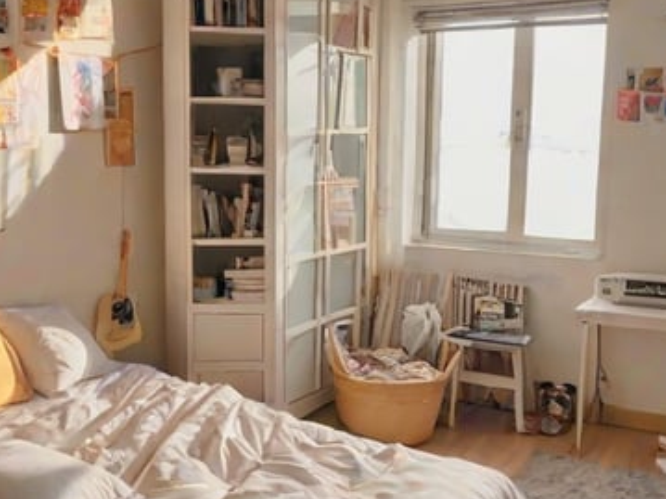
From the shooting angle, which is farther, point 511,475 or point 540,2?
point 540,2

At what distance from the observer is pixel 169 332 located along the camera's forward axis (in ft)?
12.5

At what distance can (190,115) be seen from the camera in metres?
3.69

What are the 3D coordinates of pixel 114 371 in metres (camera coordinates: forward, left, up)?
(3.25, 0.84, -0.47)

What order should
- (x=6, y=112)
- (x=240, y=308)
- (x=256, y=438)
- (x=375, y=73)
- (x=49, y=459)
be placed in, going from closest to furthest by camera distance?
(x=49, y=459) < (x=256, y=438) < (x=6, y=112) < (x=240, y=308) < (x=375, y=73)

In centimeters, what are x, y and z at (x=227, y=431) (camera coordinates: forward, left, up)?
(257, 32, -55)

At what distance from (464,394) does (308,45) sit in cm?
197

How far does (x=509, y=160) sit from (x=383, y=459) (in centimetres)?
239

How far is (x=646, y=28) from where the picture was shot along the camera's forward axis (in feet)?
12.9

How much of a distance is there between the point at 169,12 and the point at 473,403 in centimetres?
246

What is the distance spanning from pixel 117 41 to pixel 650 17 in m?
2.40

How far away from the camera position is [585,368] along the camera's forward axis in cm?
383

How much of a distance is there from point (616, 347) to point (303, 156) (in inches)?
69.8

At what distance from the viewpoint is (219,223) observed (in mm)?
3848

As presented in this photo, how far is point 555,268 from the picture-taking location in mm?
4236

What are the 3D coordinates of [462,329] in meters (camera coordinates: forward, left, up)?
(4.26, -0.65, -0.40)

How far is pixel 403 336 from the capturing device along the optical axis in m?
4.29

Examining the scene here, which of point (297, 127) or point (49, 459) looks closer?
point (49, 459)

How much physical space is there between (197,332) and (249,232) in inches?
19.8

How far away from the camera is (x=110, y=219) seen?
3616 mm

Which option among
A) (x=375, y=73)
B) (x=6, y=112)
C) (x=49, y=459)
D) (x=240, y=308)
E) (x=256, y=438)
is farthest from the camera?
(x=375, y=73)

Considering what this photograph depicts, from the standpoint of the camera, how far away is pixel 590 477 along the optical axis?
349cm

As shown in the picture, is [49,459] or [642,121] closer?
[49,459]
